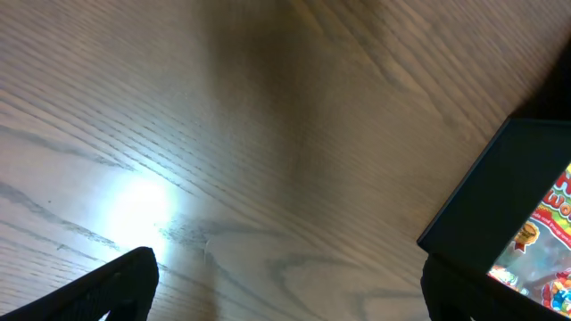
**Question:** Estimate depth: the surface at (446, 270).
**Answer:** approx. 0.082 m

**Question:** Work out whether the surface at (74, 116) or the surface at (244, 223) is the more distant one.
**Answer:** the surface at (244, 223)

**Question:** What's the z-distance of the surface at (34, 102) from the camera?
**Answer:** approx. 0.212 m

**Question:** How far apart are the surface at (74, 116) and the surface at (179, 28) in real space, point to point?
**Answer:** approx. 0.106 m

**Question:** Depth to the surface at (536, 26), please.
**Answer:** approx. 0.311 m

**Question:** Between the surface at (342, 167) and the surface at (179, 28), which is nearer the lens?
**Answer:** the surface at (179, 28)

